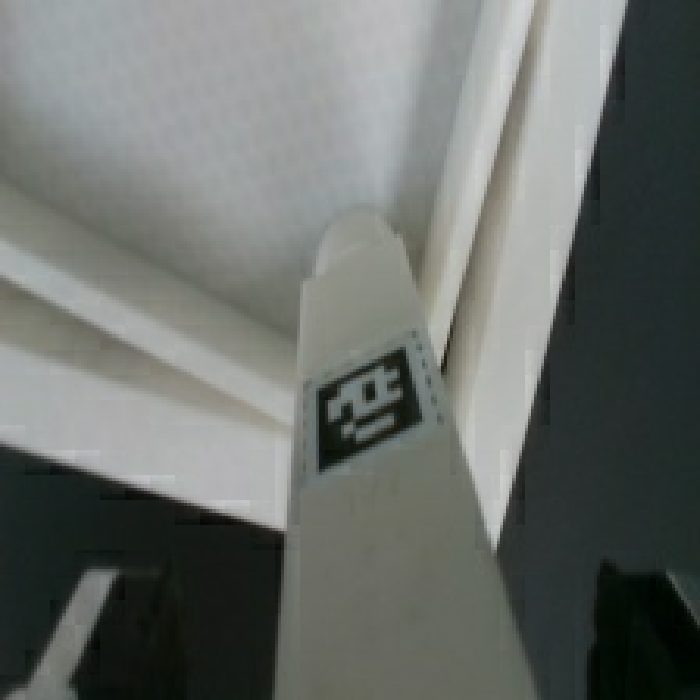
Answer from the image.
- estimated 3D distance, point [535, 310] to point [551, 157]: 2.7 centimeters.
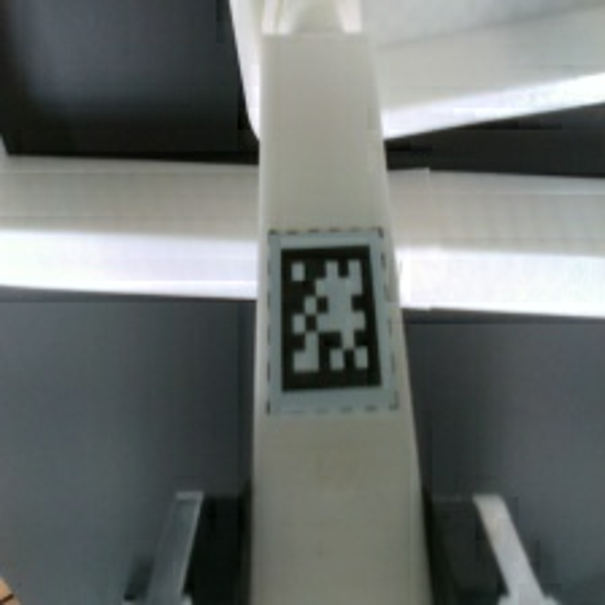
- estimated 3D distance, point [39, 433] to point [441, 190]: 28.6 centimeters.
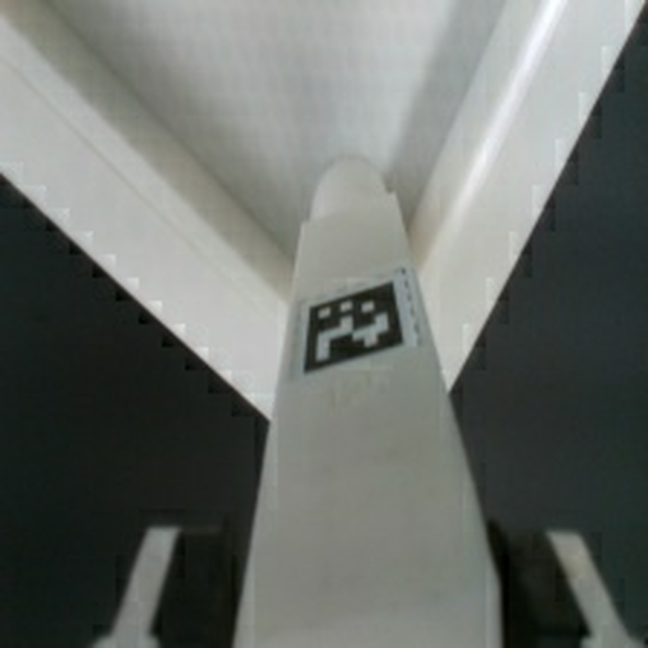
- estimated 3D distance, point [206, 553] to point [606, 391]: 19.4 centimeters.
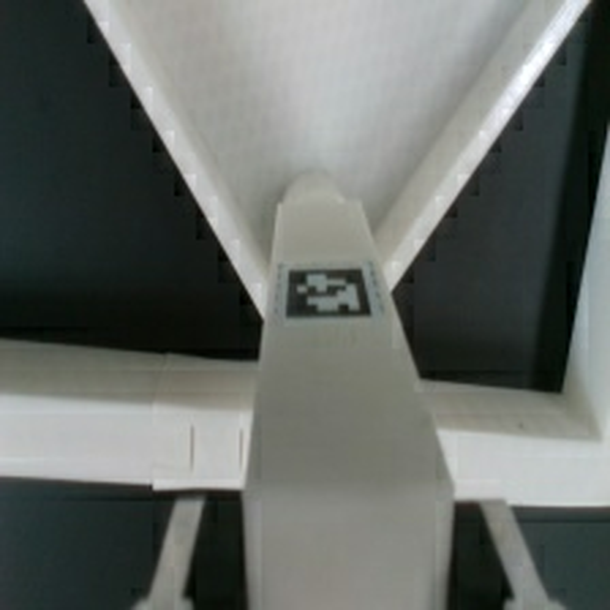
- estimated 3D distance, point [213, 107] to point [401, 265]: 8.7 centimeters.
